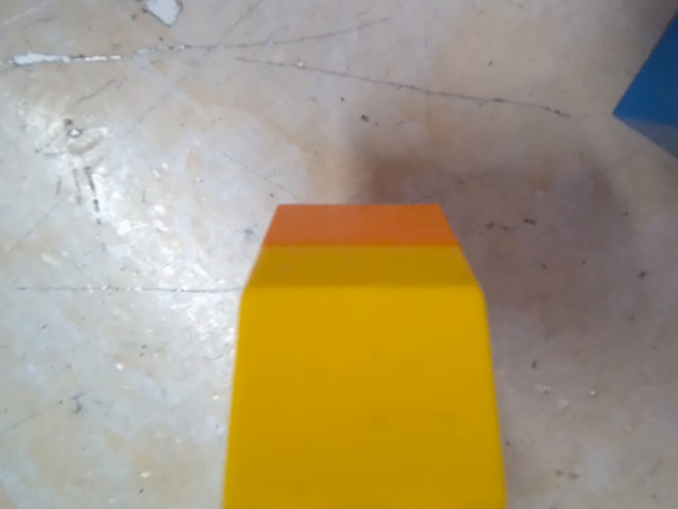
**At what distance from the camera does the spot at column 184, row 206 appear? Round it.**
From the lens, the spot at column 184, row 206 is about 12 centimeters away.

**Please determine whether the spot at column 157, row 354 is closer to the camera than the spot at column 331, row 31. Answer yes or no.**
No

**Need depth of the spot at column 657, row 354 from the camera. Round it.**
The distance from the camera to the spot at column 657, row 354 comes out to 13 centimeters.

